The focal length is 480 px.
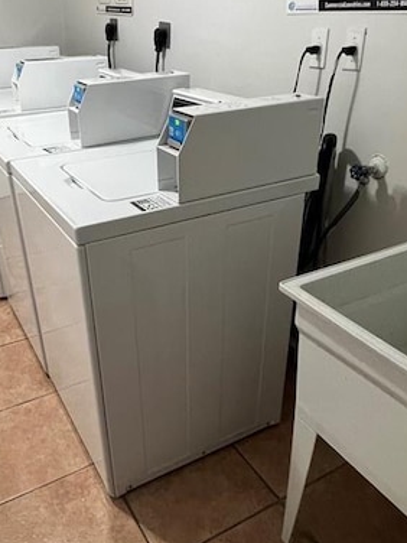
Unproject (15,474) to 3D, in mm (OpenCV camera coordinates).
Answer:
(-636, 679, 1533)

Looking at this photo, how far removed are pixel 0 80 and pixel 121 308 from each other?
6.87 ft

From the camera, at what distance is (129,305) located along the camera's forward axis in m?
1.19

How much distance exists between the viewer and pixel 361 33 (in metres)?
1.47

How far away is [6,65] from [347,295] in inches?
93.6

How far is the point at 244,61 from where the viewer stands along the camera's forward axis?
1.88 metres

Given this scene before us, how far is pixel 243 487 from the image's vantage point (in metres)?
1.54

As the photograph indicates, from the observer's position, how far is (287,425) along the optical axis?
178 centimetres

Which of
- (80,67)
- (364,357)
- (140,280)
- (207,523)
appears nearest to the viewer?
(364,357)

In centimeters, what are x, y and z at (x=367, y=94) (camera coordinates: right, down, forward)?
(48, -53, 151)

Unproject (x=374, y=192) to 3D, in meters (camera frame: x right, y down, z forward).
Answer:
(0.53, -0.25, 1.57)

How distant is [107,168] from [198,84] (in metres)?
0.93

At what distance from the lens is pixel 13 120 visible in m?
1.97

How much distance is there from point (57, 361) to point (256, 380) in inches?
27.3

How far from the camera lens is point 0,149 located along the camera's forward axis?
1604 millimetres

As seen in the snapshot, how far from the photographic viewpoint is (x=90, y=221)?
107 cm

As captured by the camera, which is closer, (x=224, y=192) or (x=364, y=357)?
(x=364, y=357)

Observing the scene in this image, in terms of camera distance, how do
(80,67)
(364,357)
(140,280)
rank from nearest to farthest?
(364,357) < (140,280) < (80,67)

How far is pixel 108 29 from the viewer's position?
8.80 feet

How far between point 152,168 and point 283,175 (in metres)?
0.38

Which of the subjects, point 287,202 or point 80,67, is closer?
point 287,202

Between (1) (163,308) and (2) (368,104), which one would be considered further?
(2) (368,104)

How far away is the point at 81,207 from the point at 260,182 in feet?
1.55
